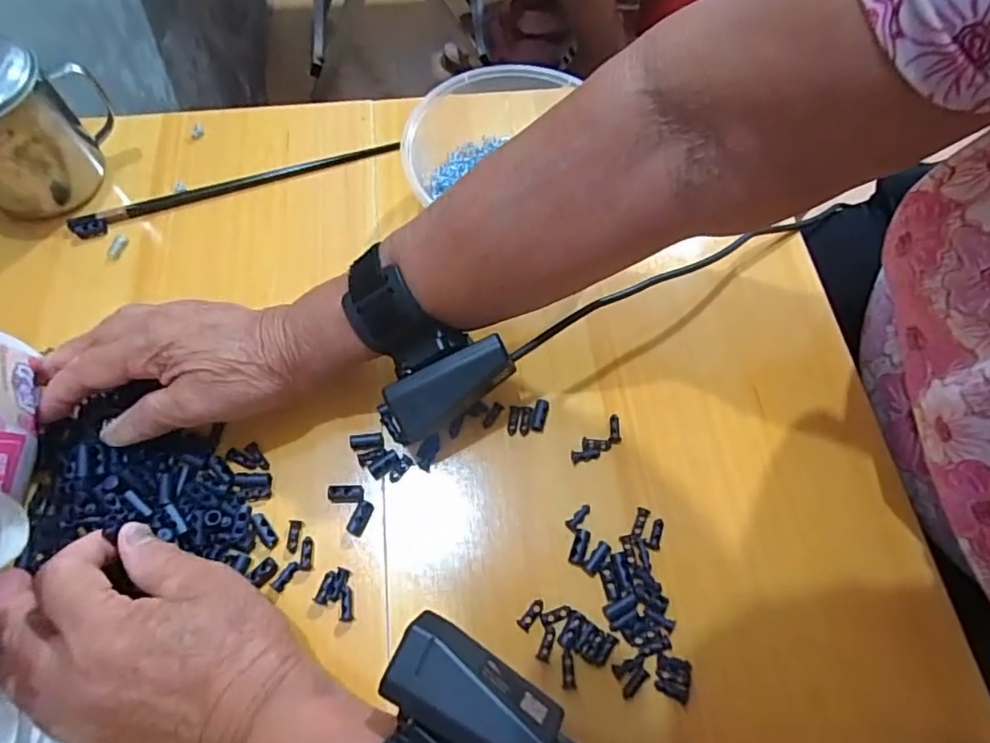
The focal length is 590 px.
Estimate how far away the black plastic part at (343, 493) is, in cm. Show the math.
Opposite edges: (327, 494), (364, 494)
Real size ≈ 2.1 cm
Size in the image = 364 − 327 = 37 px
Distance = focal length × real size / size in the image = 590 × 2.1 / 37 = 33.5 cm
